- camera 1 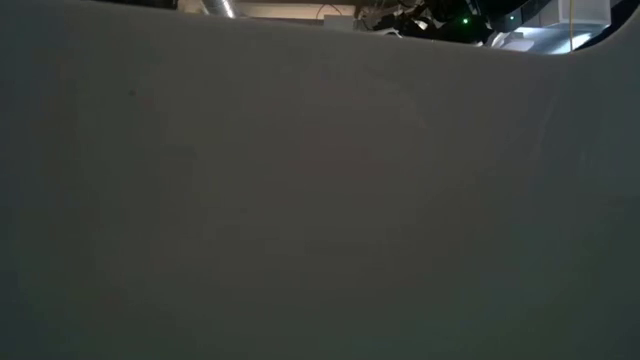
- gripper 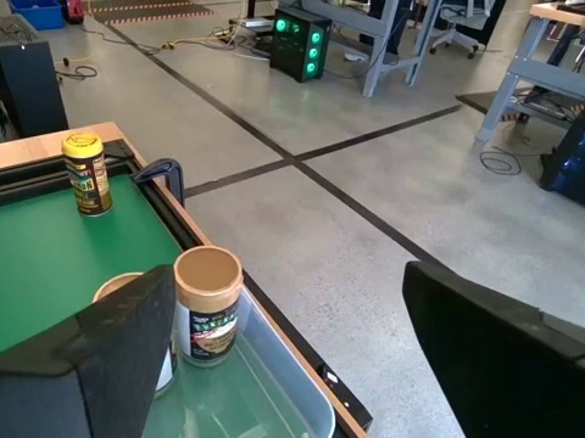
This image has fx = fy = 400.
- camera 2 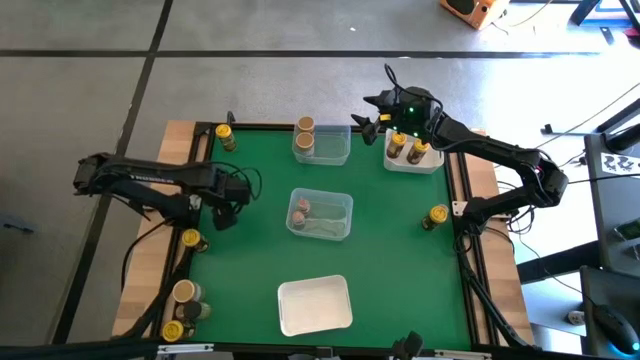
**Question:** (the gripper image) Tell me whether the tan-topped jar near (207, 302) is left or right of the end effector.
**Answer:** Left.

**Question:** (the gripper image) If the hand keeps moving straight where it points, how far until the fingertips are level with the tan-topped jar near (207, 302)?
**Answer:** 0.184 m.

